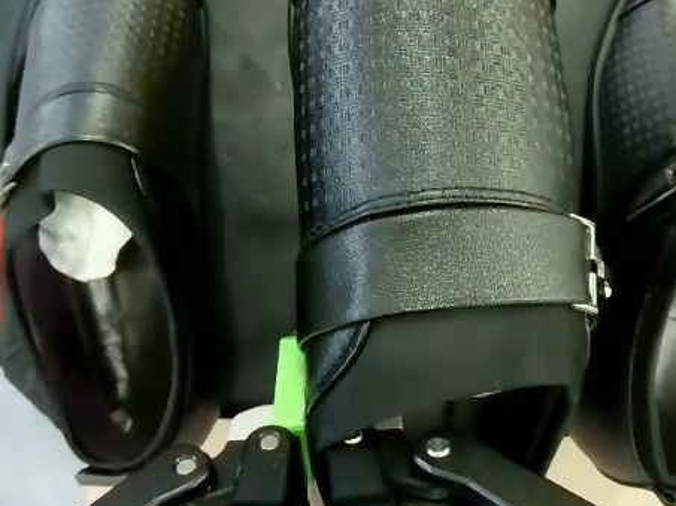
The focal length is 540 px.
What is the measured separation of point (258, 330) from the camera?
0.254 meters

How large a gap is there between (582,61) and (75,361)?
0.256m

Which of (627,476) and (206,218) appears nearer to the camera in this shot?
(627,476)

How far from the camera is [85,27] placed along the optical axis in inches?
6.84

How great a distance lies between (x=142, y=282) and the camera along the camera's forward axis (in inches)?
8.08

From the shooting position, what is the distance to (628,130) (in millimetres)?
192

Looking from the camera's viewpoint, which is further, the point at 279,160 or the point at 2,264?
the point at 279,160

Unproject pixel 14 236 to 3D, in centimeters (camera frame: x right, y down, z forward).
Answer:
(-11.0, -0.4, 16.2)

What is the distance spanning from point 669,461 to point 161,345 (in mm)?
210

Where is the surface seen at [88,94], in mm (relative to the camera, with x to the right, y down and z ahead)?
(-82, -51, 160)

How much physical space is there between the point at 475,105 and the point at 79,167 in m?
0.113

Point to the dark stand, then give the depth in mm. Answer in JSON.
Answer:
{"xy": [243, 154], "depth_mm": 242}

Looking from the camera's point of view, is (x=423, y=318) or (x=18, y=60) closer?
(x=423, y=318)

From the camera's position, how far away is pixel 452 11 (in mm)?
118

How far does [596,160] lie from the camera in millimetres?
217

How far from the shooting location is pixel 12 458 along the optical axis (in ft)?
4.038

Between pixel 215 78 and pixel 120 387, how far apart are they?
0.472 ft

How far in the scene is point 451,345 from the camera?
102 mm
